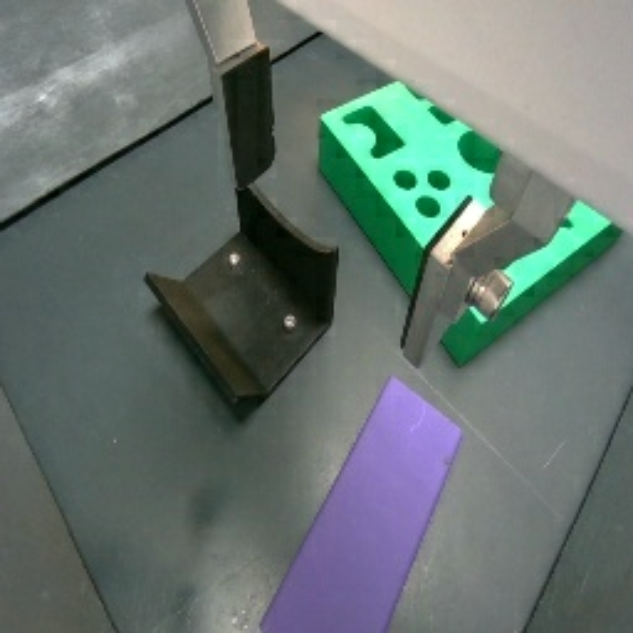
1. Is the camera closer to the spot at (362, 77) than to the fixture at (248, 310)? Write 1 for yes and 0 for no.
0
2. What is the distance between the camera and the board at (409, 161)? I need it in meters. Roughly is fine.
I'd estimate 0.37 m.
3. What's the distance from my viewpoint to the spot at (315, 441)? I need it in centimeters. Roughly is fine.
30 cm, roughly.
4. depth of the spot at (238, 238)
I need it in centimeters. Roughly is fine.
That's 38 cm.
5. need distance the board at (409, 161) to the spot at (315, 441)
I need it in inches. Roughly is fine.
Roughly 9 in.
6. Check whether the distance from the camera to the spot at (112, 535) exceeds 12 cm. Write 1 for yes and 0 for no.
1
